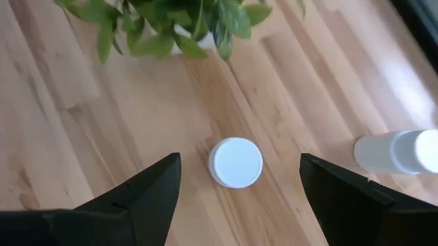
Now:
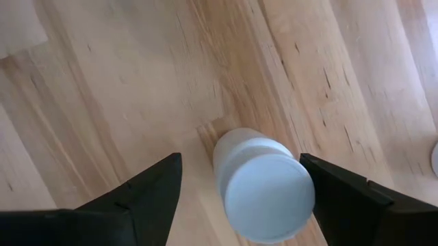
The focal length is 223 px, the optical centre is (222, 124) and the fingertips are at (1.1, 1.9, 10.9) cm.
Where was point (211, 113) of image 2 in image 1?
[203, 134]
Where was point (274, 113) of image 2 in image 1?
[245, 131]
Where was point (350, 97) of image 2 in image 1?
[293, 119]
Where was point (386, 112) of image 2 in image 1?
[318, 126]
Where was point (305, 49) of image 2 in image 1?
[260, 91]
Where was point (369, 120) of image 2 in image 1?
[308, 132]
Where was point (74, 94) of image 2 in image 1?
[115, 127]
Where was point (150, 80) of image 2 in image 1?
[165, 117]
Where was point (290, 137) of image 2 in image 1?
[257, 146]
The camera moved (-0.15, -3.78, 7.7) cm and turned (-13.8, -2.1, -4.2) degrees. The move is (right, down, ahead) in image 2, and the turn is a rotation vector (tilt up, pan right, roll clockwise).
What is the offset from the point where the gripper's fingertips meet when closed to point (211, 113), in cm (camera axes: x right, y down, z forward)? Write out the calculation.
In image 1: (203, 134)
Lens distortion: small
Without the rotation = (203, 134) rotated by (13.8, 2.1, 4.2) degrees = (212, 79)
Shift in y = 79 - 113 = -34 px
Pixels from centre = 79 - 124 = -45 px
Depth = (focal length * move down - pixels from centre * move ahead) / shift = (223 * (-3.78) - (-45) * 7.7) / (-34) = (-842.94 - (-346.5)) / (-34) = -496.44 / (-34) = 14.6 cm
Right of the camera = (x - centre x) * depth / focal length = (211 - 222) * 14.6 / 223 = -0.7 cm
Down from the camera = (y - centre y) * depth / focal length = (113 - 124) * 14.6 / 223 = -0.7 cm
From the fingertips = (right, down, depth) - fingertips = (-0.7, -0.7, 14.6) - (1.1, 1.9, 10.9) = (-1.8, -2.6, 3.7) cm
Would the fingertips close on that exact spot? no
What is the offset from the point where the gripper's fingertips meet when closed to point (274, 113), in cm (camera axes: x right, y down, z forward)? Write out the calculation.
In image 1: (245, 131)
Lens distortion: small
Without the rotation = (245, 131) rotated by (13.8, 2.1, 4.2) degrees = (255, 79)
Shift in y = 79 - 113 = -34 px
Pixels from centre = 79 - 124 = -45 px
Depth = (focal length * move down - pixels from centre * move ahead) / shift = (223 * (-3.78) - (-45) * 7.7) / (-34) = (-842.94 - (-346.5)) / (-34) = -496.44 / (-34) = 14.6 cm
Right of the camera = (x - centre x) * depth / focal length = (274 - 222) * 14.6 / 223 = 3.4 cm
Down from the camera = (y - centre y) * depth / focal length = (113 - 124) * 14.6 / 223 = -0.7 cm
From the fingertips = (right, down, depth) - fingertips = (3.4, -0.7, 14.6) - (1.1, 1.9, 10.9) = (2.3, -2.6, 3.7) cm
Would the fingertips close on that exact spot? no
